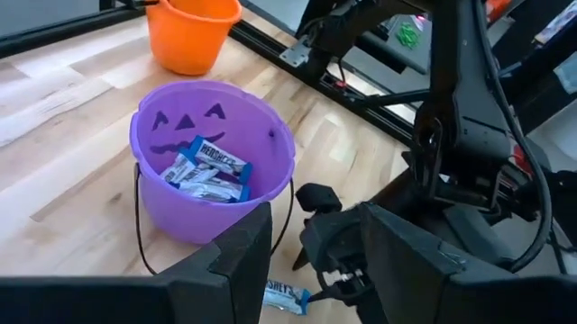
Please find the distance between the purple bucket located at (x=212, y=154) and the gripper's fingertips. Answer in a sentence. The straight-line distance between the gripper tips and the purple bucket located at (x=212, y=154) is 33.1 cm.
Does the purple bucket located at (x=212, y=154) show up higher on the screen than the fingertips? Yes.
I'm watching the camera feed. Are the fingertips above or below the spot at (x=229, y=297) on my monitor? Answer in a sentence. The fingertips appear above the spot at (x=229, y=297) in the picture.
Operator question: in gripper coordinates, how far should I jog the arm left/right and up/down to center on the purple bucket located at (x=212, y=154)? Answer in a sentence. Aligning the claw with the purple bucket located at (x=212, y=154) in gripper coordinates takes 12.3 cm left and 7.2 cm down.
